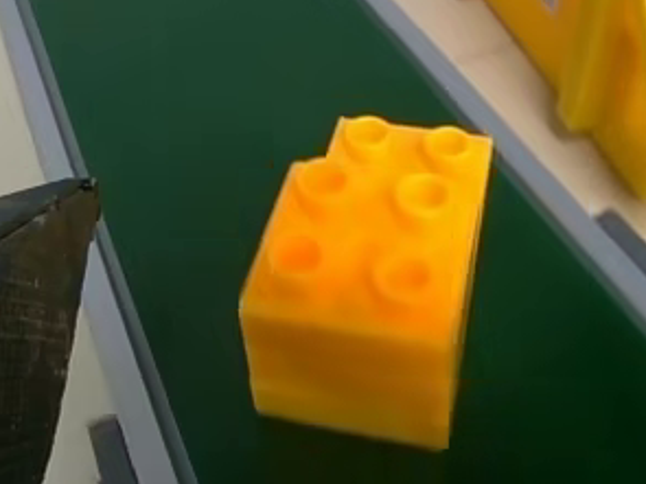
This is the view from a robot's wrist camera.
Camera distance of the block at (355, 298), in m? 0.112 metres
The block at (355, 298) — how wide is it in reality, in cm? 2.9 centimetres
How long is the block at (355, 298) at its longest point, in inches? 1.8 inches
